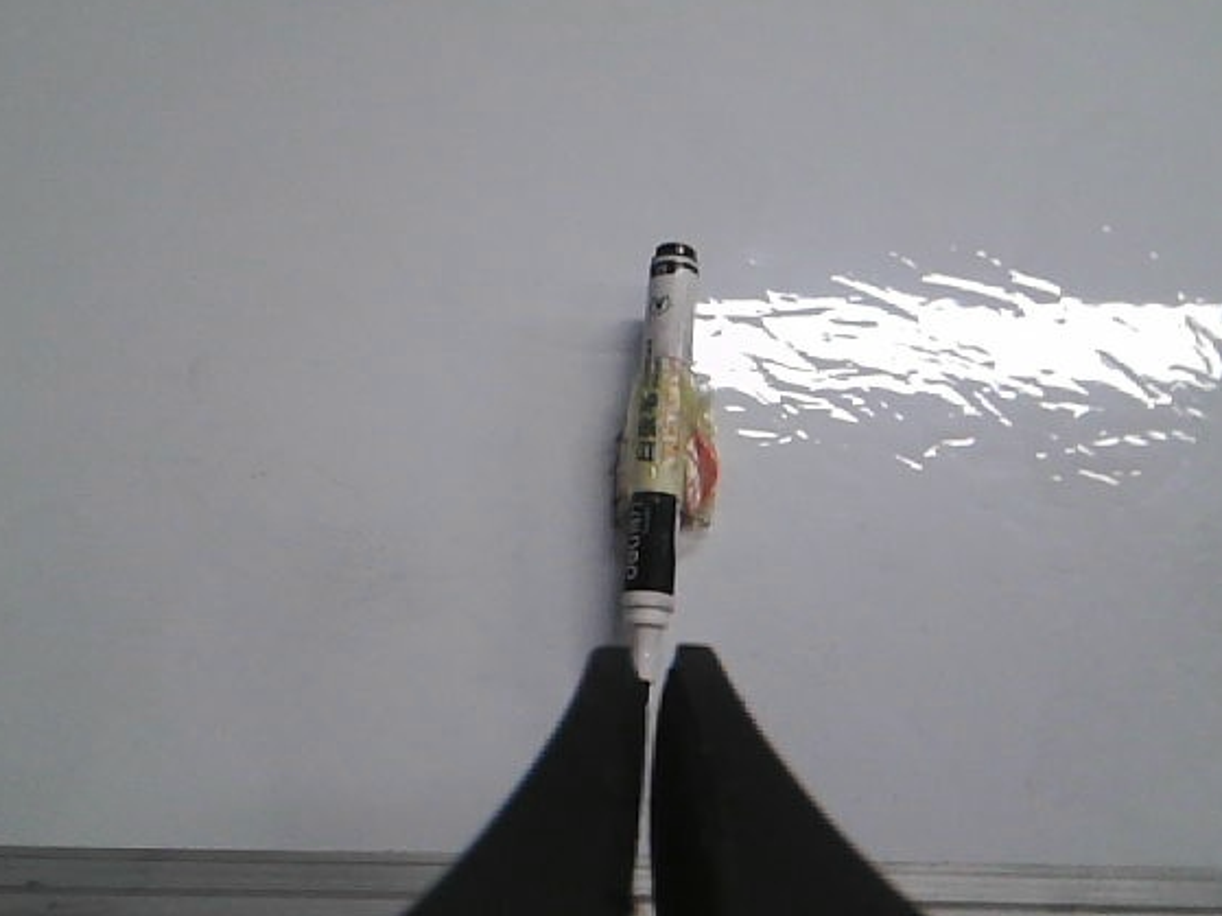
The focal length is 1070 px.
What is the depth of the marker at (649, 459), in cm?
30.8
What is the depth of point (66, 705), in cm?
28.9
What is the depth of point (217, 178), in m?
0.362
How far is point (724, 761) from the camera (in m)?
0.088
